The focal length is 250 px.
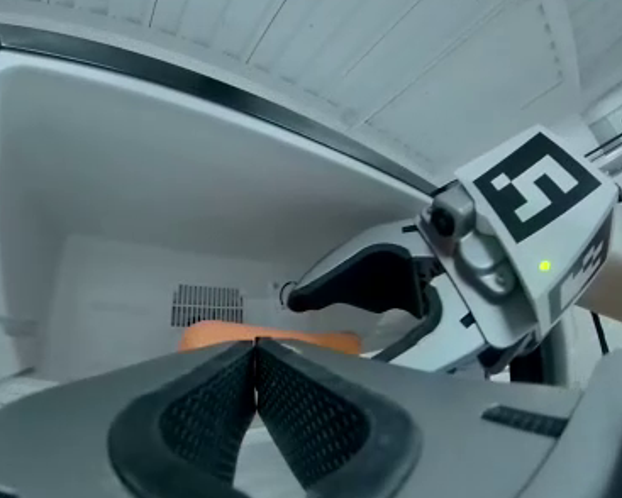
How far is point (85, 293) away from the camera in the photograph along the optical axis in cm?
18.6

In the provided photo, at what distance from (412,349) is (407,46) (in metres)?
2.20

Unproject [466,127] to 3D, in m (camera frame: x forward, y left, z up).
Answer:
(2.524, -1.763, 1.256)

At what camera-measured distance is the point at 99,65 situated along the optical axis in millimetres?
69

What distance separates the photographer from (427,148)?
2.85 meters

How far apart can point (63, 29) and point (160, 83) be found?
72.65 inches

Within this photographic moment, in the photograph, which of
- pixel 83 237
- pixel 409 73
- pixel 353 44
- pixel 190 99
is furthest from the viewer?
pixel 409 73

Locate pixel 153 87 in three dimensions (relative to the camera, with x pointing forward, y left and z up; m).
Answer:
(0.085, 0.068, 0.072)

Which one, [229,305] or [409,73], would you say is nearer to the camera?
[229,305]

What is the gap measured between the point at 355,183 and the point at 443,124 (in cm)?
292.9

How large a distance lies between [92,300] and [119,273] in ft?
0.13

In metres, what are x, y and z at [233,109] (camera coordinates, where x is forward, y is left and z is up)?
(0.113, 0.037, 0.071)

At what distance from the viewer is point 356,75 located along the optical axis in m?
1.79

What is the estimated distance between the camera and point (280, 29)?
1.32 metres

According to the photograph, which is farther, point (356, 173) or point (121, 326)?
point (121, 326)

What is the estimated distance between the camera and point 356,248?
0.19m

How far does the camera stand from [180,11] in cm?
102.3

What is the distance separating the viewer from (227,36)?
1281 millimetres

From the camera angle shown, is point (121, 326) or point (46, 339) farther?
point (121, 326)

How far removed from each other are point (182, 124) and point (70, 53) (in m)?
0.06

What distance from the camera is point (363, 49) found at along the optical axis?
5.144ft

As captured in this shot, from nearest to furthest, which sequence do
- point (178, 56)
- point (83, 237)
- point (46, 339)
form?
1. point (46, 339)
2. point (83, 237)
3. point (178, 56)

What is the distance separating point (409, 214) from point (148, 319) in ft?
0.92
